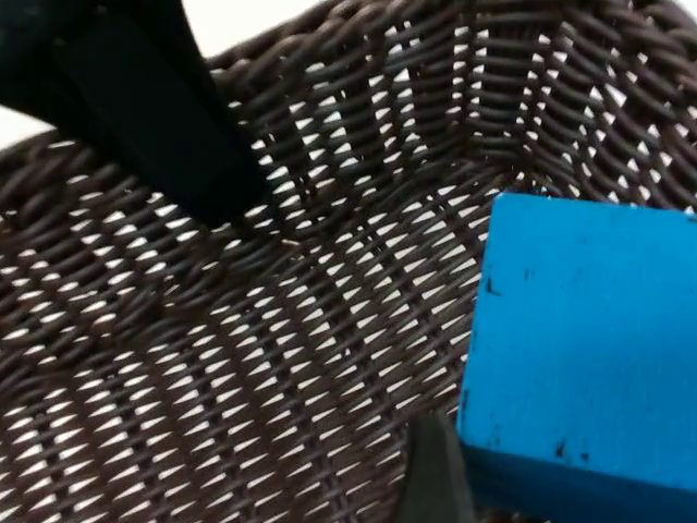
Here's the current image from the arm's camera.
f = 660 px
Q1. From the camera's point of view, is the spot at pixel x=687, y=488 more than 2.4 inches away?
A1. yes

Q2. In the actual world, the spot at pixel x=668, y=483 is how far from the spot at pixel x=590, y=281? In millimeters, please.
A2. 32 millimeters

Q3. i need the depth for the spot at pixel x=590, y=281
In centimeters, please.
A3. 11 centimeters

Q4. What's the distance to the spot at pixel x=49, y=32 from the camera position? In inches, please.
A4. 5 inches

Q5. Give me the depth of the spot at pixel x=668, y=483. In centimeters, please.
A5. 10 centimeters

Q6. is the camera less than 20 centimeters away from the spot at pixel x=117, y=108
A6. yes

